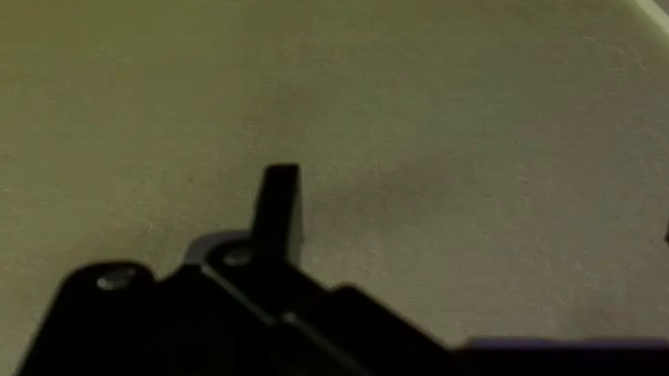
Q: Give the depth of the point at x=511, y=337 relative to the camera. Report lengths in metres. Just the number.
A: 0.346
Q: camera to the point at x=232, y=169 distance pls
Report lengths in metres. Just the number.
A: 0.507
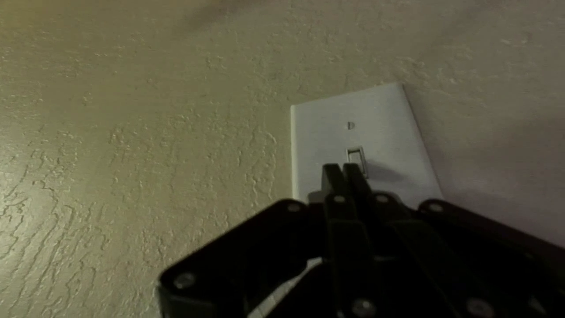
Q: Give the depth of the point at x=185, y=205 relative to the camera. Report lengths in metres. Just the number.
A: 0.222
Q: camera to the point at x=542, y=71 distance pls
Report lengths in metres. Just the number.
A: 0.205
